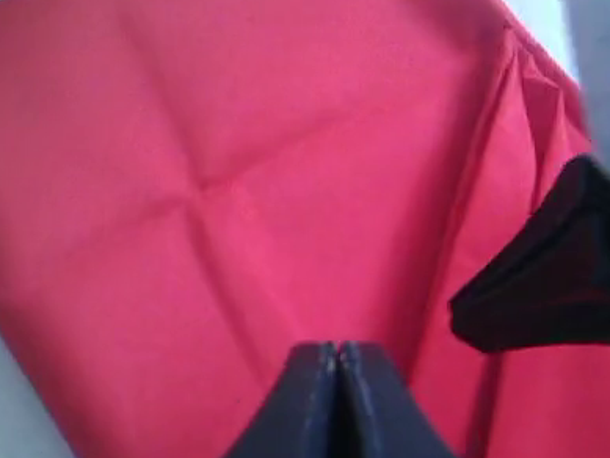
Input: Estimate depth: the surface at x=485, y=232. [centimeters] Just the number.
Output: 36.0
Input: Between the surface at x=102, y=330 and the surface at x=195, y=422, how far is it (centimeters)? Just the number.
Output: 5.4
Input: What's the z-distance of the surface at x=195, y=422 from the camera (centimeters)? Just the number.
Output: 31.9
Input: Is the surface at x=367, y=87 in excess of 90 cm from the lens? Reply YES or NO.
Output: NO
